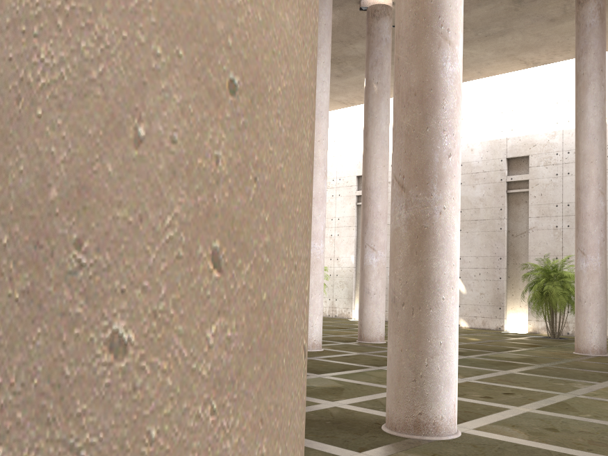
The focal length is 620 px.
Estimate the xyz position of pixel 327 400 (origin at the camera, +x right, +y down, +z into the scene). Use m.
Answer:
(0.33, 2.44, 8.63)

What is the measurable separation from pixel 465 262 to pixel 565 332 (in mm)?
5123

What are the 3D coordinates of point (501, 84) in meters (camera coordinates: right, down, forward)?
(8.64, -6.29, 27.24)

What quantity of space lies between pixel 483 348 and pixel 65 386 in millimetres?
18113

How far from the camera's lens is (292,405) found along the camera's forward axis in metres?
1.03

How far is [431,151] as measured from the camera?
692cm

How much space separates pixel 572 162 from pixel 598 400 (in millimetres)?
17233

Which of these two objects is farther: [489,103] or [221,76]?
[489,103]

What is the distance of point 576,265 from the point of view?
1725cm

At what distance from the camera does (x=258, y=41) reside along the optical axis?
96cm

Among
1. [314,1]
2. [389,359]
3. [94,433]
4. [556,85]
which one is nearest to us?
[94,433]

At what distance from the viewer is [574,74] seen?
25.0 m

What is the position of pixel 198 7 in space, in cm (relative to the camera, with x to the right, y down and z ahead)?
(-15, -32, 89)

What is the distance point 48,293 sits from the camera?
789 millimetres

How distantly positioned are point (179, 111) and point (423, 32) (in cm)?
671

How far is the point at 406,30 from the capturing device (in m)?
7.19

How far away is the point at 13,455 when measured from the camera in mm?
766

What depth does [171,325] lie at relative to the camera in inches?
33.0

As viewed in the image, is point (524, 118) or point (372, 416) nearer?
point (372, 416)

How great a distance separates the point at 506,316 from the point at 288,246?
2674 centimetres

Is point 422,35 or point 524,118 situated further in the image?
point 524,118

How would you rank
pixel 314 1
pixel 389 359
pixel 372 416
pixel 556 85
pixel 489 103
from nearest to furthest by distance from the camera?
pixel 314 1
pixel 389 359
pixel 372 416
pixel 556 85
pixel 489 103

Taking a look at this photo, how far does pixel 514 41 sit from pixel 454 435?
61.1ft
